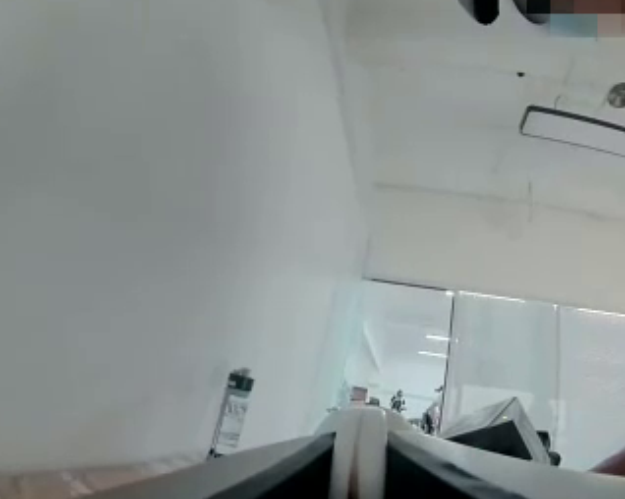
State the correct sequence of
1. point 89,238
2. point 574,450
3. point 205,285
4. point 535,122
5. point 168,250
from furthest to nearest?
point 574,450 → point 535,122 → point 205,285 → point 168,250 → point 89,238

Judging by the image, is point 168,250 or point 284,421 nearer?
point 168,250

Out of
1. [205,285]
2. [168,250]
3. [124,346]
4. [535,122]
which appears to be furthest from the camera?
[535,122]

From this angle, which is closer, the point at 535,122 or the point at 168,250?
the point at 168,250

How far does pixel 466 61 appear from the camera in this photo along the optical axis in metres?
1.703

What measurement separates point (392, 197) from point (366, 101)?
1.105 meters

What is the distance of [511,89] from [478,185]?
3.710ft

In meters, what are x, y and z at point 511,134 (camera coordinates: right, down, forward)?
(1.599, -0.999, 2.057)

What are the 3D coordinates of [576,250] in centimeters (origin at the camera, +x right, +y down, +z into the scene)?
(281.7, -6.0, 245.1)

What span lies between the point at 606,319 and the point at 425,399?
2258 millimetres

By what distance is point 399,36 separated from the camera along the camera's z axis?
1717mm

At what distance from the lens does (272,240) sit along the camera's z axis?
107.2 centimetres

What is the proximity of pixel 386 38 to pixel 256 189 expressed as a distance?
1.610 meters

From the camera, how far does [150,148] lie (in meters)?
0.546

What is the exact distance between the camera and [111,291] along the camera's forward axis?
49.2 centimetres

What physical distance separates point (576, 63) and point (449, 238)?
191.6cm

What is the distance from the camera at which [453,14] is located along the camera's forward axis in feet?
4.824

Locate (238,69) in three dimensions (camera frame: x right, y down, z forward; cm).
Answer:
(-21.0, -49.1, 76.5)

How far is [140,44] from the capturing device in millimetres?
466

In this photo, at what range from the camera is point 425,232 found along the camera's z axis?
2.906 metres

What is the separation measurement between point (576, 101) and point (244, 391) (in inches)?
104.86

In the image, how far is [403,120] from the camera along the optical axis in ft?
7.645

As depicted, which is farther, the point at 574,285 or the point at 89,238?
the point at 574,285
